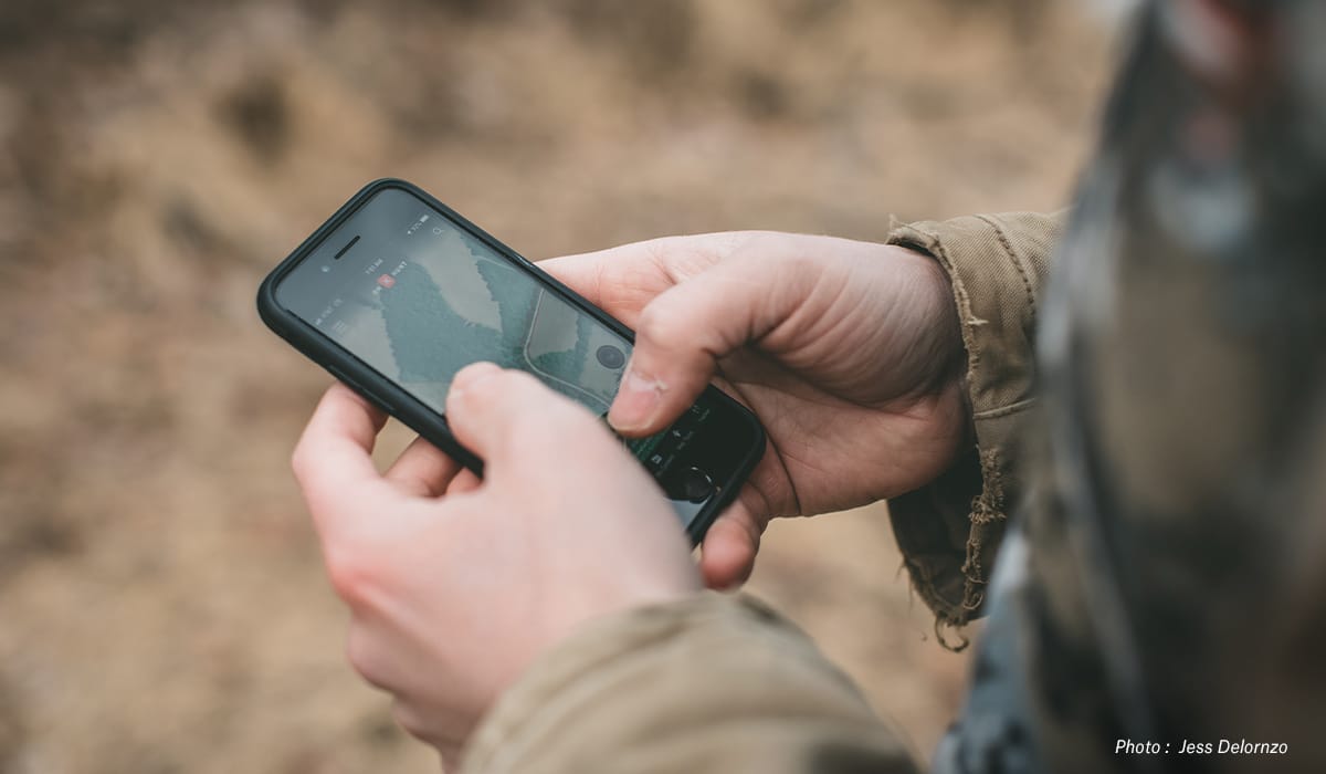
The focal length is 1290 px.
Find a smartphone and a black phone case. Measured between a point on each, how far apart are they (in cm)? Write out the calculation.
Smartphone: at (472, 311), depth ≈ 37.0 cm
Black phone case: at (412, 405), depth ≈ 34.5 cm
Gap across the image ≈ 2.9 cm
Depth gap = 37.0 - 34.5 = 2.5 cm
Distance = √(gap across the image² + depth gap²) = √(2.9² + 2.5²) = 3.8 cm
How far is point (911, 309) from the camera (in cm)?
37.2
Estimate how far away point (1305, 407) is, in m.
0.185
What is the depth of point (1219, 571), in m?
0.193
